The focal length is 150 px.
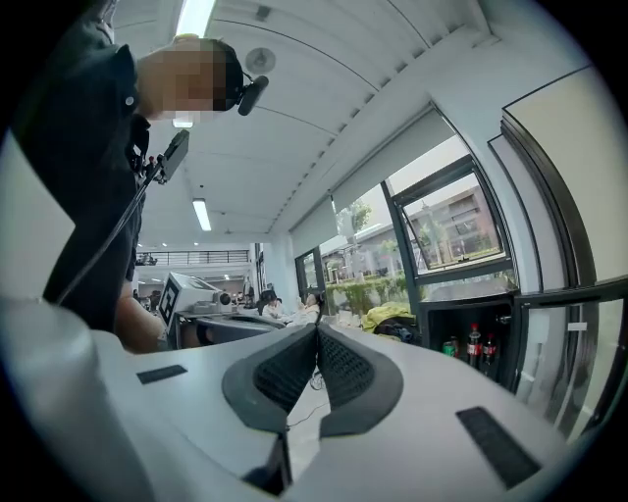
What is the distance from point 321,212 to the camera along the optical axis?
2.490m

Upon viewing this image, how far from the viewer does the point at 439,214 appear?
1.144 m

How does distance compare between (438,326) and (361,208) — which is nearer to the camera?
(438,326)

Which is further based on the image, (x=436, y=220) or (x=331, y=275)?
(x=331, y=275)

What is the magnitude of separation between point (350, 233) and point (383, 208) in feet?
1.960

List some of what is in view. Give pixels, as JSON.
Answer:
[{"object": "can", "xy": [450, 348]}]

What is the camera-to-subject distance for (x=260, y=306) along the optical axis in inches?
108.10

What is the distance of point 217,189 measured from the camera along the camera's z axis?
2.133m

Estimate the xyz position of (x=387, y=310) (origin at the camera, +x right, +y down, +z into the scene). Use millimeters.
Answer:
(791, 668, 1496)

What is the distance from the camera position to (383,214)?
1.594m

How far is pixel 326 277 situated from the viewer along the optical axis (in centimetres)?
259.9

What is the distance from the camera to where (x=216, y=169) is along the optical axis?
1.722 m

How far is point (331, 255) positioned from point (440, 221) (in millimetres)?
1641

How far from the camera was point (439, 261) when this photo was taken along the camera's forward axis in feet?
3.853

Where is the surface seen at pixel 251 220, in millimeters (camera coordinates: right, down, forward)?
(-1574, -744, 3421)

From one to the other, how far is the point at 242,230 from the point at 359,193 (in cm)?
334.6

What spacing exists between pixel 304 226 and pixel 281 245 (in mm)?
977

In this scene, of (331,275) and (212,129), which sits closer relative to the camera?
(212,129)
